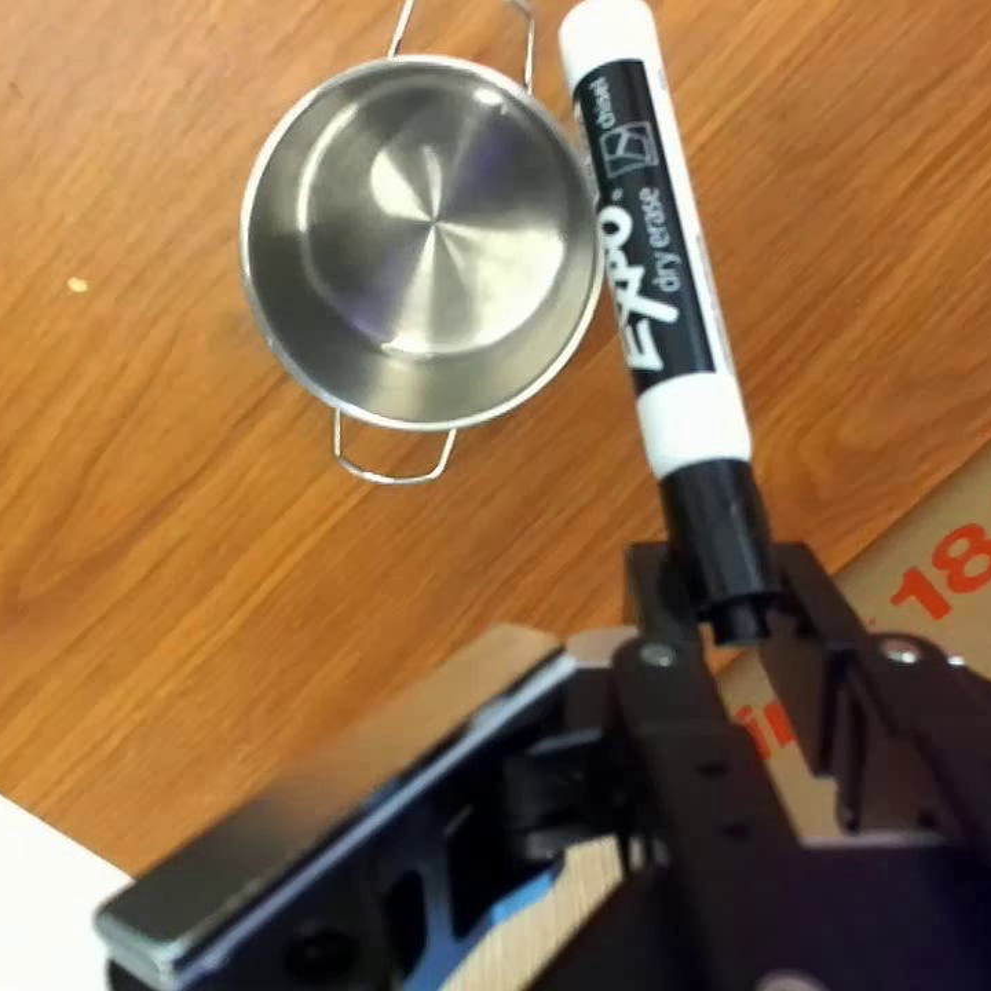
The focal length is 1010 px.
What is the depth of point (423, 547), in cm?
36.4
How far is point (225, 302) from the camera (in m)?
0.33
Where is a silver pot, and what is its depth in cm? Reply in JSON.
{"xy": [420, 242], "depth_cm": 32.3}
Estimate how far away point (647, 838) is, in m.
0.10
